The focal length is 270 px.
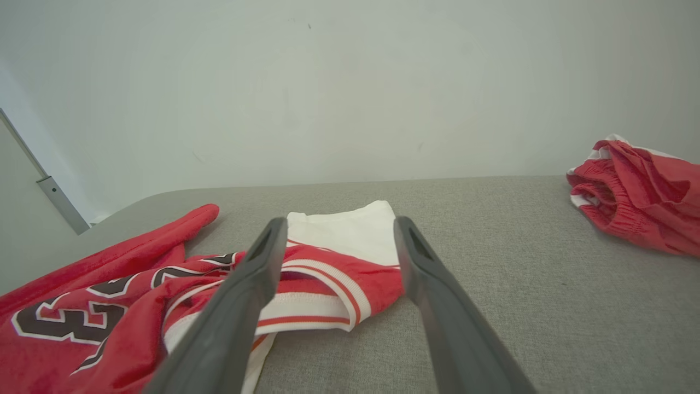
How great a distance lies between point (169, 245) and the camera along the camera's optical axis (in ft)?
0.946

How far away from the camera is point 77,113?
739 mm

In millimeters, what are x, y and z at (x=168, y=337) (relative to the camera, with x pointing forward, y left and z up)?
(148, 104, -80)

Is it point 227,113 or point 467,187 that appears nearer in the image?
point 467,187

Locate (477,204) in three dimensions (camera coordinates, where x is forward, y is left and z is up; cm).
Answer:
(30.0, -13.9, -1.1)

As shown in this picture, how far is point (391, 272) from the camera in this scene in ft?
0.646

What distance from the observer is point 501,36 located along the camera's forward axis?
1.334 feet

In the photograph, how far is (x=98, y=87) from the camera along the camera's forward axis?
2.198 ft

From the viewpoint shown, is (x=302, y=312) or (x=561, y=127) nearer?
(x=302, y=312)

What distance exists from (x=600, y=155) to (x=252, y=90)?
0.571 meters

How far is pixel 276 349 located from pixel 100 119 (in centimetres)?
90.1

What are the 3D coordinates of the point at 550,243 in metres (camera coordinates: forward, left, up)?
(0.228, -0.170, -0.041)

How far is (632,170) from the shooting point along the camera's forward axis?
22.5 cm

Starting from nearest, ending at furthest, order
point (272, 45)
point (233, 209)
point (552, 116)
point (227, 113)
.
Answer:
point (233, 209), point (552, 116), point (272, 45), point (227, 113)

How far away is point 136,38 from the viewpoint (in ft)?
1.880

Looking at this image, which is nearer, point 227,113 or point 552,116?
point 552,116

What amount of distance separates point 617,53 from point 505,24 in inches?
6.56

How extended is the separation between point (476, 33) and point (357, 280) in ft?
1.417

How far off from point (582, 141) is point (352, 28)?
1.411ft

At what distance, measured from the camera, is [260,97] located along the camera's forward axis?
1.834ft

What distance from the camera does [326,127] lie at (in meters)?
0.552

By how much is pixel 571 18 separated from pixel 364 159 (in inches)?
15.37

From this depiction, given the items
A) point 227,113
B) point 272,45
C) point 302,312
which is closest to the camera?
point 302,312
